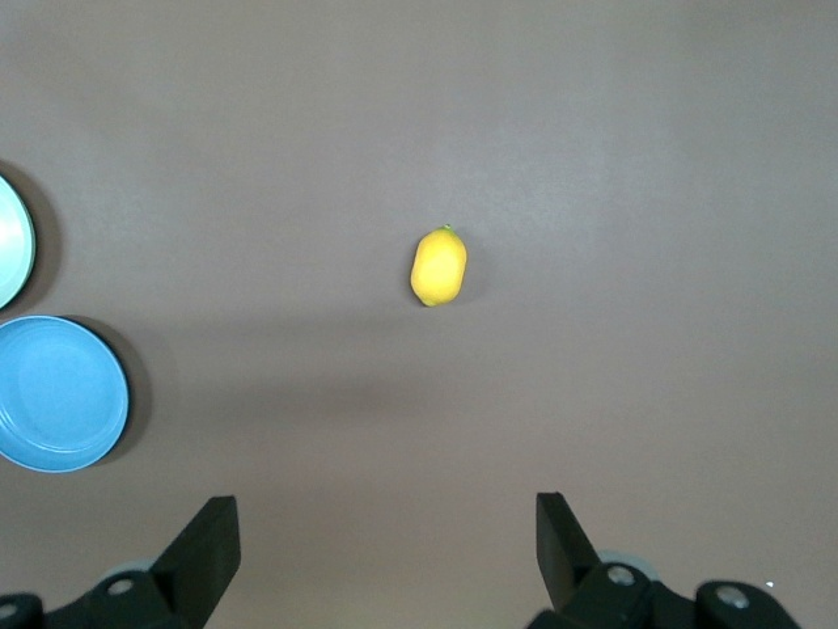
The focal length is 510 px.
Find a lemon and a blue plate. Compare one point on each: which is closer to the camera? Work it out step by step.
Lemon: pixel (437, 271), depth ≈ 55.4 cm
Blue plate: pixel (62, 379), depth ≈ 63.2 cm
Comparison: 55.4 < 63.2
Closer: lemon
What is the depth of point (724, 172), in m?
0.583
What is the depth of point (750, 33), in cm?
56.2
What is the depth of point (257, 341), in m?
0.628
